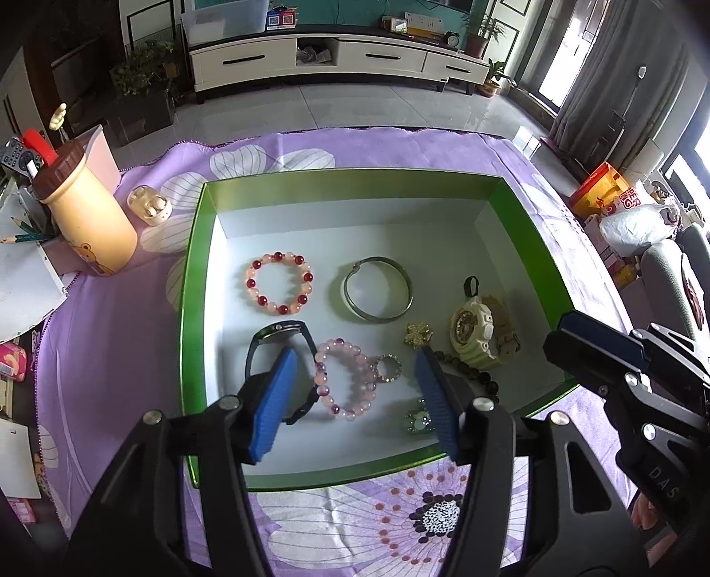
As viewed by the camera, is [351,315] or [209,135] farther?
[209,135]

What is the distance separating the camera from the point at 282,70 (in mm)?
1189

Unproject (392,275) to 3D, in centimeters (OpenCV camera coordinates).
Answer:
(3.3, -0.5, 24.4)

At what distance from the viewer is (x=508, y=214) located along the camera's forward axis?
234mm

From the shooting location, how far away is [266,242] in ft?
0.800

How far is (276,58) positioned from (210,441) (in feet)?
5.645

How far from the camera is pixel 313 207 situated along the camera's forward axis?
23.1 centimetres

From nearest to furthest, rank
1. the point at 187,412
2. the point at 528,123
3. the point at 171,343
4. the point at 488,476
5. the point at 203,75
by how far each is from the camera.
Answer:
the point at 488,476 < the point at 187,412 < the point at 171,343 < the point at 203,75 < the point at 528,123

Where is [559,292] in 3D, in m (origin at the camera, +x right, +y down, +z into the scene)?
(0.172, 0.009, 0.183)

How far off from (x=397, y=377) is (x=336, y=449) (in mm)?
72

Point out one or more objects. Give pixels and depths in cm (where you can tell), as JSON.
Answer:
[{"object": "earbud case", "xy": [150, 205], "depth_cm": 23.3}, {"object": "brown cap", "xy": [61, 167]}, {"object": "small ring", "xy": [387, 368]}, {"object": "wooden bead bracelet", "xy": [471, 371]}, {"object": "red-and-pink bead bracelet", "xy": [280, 282]}, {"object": "cream watch", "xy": [473, 332], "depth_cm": 18.8}]

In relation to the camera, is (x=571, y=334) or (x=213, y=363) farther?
(x=213, y=363)

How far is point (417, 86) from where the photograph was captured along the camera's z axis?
61.36 inches

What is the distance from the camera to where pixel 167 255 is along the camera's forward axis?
224 mm

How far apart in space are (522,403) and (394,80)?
196.4 centimetres

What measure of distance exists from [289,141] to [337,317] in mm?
257

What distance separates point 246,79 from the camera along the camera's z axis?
1164mm

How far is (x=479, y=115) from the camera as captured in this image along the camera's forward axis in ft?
5.025
